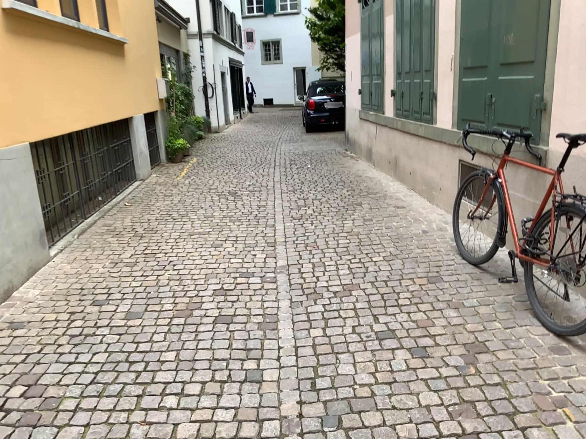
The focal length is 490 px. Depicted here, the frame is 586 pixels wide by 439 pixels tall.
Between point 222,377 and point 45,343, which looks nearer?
point 222,377

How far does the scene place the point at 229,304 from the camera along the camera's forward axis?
133 inches

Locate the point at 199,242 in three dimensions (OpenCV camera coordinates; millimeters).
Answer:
(-849, 217, 4652)

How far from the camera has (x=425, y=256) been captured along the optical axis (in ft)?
13.3

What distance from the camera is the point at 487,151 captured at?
411cm

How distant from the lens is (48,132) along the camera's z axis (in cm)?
429

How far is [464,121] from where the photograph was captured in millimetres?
4469

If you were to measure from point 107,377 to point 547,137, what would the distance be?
10.2ft

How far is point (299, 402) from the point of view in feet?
7.61

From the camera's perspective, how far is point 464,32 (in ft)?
14.3

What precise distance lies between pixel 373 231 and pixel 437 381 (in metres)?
2.49

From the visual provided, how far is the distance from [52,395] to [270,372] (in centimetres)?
107

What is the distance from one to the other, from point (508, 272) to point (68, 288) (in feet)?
10.9

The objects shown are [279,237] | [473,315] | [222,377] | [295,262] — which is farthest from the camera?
[279,237]

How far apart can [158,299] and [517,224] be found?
2.61 metres

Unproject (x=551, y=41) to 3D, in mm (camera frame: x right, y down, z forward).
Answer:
(1689, -1145, 3119)

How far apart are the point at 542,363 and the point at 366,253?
1.88 meters

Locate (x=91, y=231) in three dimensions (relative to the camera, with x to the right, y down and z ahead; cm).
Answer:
(-201, 11, 499)

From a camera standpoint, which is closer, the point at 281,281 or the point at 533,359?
the point at 533,359

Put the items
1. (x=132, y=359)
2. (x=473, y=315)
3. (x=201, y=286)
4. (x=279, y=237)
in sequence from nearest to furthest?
1. (x=132, y=359)
2. (x=473, y=315)
3. (x=201, y=286)
4. (x=279, y=237)

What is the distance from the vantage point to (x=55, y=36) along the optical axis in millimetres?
4406

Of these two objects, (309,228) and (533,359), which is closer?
(533,359)

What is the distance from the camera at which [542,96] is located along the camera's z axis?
3.29m
